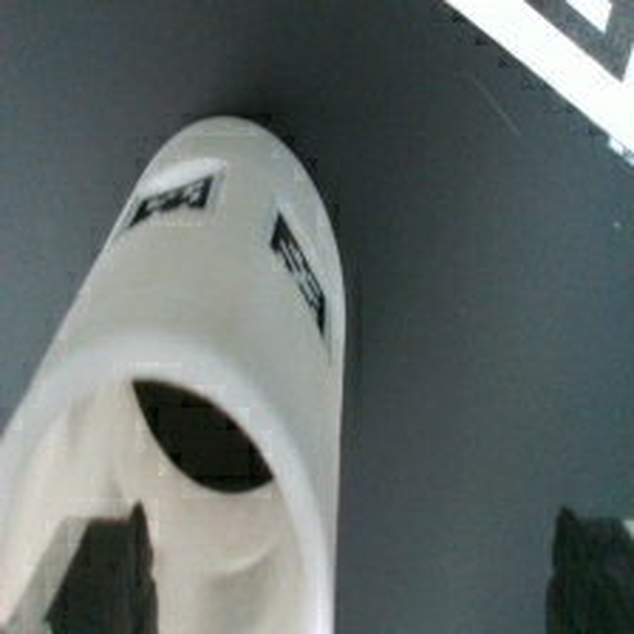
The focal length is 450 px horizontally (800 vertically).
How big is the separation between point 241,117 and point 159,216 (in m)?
0.060

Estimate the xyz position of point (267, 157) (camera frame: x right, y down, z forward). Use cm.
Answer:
(-1.8, -2.9, 14.7)

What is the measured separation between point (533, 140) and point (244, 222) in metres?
0.118

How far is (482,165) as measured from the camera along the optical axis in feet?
0.566

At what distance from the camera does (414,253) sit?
176 millimetres

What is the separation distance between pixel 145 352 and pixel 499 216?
0.140m

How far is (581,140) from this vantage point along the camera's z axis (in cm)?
17.3

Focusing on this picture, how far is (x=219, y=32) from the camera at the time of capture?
160 mm

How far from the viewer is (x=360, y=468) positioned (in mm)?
189

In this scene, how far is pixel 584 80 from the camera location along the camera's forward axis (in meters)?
0.169

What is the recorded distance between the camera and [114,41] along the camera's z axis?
159 mm

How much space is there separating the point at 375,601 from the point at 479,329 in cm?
8.1

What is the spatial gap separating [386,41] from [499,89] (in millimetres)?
44

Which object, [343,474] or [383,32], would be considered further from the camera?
[343,474]

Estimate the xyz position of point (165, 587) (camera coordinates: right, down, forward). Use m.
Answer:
(-0.051, 0.051, 0.147)

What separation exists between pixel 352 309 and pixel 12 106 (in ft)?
0.429

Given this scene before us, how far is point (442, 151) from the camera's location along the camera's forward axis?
0.171 meters

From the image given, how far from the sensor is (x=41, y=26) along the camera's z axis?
6.17 inches

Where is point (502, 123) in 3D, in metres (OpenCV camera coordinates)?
(0.069, -0.040, 0.170)

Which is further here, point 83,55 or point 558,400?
point 558,400

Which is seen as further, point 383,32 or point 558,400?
point 558,400
